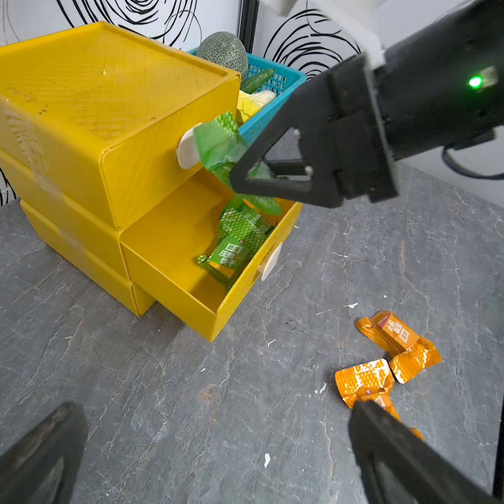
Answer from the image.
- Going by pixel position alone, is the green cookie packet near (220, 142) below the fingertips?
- No.
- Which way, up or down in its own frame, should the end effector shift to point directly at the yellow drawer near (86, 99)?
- Up.
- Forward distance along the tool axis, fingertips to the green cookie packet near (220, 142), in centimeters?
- 15.5 centimeters.
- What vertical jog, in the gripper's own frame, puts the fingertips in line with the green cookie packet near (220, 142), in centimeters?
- 6.0 centimeters up.
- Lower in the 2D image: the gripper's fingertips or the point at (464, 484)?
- The point at (464, 484).
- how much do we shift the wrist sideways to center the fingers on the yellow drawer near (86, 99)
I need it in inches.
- 4.3 inches left.
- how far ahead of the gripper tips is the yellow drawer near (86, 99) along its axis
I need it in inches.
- 8.3 inches.
